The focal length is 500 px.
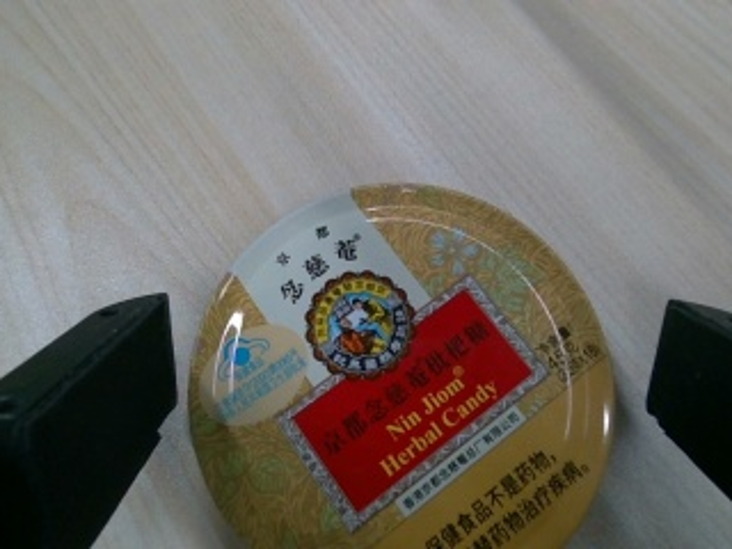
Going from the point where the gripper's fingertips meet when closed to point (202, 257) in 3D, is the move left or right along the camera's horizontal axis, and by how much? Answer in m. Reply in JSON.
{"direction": "left", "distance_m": 0.044}

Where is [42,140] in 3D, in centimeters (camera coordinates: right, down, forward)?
(-7.8, -3.2, 11.7)

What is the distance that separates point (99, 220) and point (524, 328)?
95mm

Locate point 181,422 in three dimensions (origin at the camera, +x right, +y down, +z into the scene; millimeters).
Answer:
(-38, 30, 102)

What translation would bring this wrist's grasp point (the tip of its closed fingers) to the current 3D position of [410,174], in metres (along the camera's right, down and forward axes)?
(0.003, -0.030, 0.003)

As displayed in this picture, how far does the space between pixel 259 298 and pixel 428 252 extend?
0.099 ft

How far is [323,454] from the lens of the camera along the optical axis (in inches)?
3.10

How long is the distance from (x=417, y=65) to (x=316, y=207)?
0.186 ft

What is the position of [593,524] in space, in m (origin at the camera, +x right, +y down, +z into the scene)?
(0.045, 0.049, 0.098)

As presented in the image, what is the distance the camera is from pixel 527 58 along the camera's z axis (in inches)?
4.87

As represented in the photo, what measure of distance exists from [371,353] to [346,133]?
2.32 inches

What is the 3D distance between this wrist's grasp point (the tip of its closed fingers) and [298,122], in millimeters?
50

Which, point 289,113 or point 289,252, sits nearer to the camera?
point 289,252

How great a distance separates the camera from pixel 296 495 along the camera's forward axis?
77mm

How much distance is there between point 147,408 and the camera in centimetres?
7.6

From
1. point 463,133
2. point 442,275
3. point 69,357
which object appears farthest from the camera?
point 463,133

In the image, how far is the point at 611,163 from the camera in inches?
4.60

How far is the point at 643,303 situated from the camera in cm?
10.9

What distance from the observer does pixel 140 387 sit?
0.07 meters

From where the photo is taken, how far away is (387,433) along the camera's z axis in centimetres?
8.0

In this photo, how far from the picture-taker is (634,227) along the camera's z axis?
113mm

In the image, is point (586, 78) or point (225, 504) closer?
point (225, 504)

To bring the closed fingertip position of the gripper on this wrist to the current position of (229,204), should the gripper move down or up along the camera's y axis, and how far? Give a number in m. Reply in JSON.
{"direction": "up", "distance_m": 0.022}

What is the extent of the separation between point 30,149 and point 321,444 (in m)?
0.10

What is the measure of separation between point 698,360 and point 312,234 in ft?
0.21

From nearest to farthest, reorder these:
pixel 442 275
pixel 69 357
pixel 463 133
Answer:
pixel 69 357, pixel 442 275, pixel 463 133

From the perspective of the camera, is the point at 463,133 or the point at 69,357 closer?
the point at 69,357
